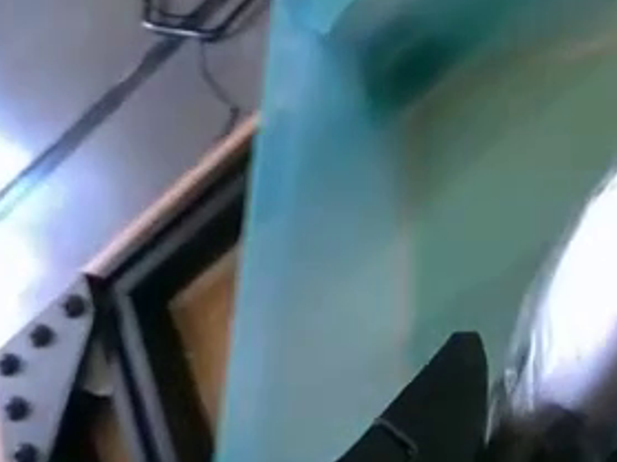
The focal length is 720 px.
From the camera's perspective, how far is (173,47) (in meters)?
1.83

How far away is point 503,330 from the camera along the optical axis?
0.662ft

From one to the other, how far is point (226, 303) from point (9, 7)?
93.43 inches

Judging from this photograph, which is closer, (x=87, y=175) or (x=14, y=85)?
(x=87, y=175)

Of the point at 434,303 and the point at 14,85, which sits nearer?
the point at 434,303

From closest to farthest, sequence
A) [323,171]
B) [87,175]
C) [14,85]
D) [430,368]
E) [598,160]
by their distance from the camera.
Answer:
[430,368] → [598,160] → [323,171] → [87,175] → [14,85]

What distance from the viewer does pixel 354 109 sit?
9.00 inches

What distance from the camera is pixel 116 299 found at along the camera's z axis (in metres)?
0.28

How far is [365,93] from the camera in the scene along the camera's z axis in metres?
0.23

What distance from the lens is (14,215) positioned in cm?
202.2

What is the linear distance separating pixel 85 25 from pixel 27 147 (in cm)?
36.4

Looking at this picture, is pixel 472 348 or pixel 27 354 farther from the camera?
pixel 27 354

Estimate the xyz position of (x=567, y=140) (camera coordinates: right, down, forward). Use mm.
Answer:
(78, -28, 208)

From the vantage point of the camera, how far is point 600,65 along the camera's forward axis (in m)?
0.21

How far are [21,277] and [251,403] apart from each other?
186.7 centimetres

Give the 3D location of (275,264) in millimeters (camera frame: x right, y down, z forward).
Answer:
(-8, 9, 201)

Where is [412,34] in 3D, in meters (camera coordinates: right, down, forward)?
(0.033, -0.061, 0.221)

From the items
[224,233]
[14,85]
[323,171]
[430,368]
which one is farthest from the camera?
[14,85]

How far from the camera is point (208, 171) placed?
272 mm

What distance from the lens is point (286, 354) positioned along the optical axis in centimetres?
20.2

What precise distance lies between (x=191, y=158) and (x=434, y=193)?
1484 millimetres

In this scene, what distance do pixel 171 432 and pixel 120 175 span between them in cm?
162.2

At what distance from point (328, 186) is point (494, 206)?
52 millimetres
